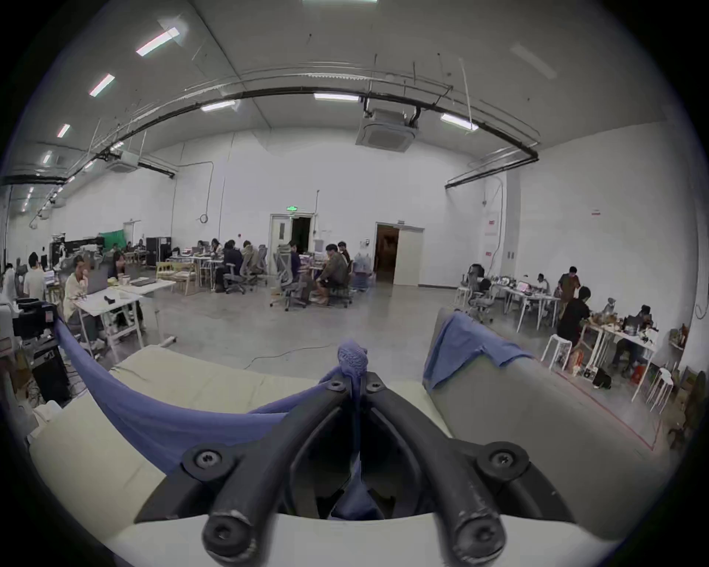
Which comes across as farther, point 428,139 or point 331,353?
point 428,139

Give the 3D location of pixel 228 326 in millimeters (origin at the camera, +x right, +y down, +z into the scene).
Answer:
(-1821, 615, 2658)

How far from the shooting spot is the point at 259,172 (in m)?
5.99

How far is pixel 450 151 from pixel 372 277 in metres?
5.64

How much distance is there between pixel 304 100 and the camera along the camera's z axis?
429.1 centimetres

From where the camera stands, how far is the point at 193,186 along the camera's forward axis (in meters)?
5.76

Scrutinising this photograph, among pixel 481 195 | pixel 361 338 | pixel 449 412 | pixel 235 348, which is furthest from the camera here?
pixel 481 195

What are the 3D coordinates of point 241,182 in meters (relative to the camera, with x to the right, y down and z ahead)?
(-3.868, -3.451, 5.985)

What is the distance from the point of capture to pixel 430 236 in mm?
6879

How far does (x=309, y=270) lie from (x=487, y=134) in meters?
6.58

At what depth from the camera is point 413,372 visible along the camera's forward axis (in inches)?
82.65

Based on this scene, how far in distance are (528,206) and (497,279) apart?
3.38 metres

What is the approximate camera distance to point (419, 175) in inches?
253.27

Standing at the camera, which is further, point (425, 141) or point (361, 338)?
point (425, 141)

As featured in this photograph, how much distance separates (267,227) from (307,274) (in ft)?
11.57

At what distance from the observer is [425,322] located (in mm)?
3751

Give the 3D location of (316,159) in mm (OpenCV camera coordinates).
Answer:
(-1257, -4108, 6083)

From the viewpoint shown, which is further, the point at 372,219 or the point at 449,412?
the point at 372,219

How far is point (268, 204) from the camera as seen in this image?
6.24 metres

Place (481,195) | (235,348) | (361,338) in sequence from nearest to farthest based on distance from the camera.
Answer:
(235,348), (361,338), (481,195)

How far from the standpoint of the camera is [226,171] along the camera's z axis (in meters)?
5.82

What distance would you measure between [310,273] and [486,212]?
6812 mm

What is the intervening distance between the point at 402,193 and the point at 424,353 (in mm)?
5646
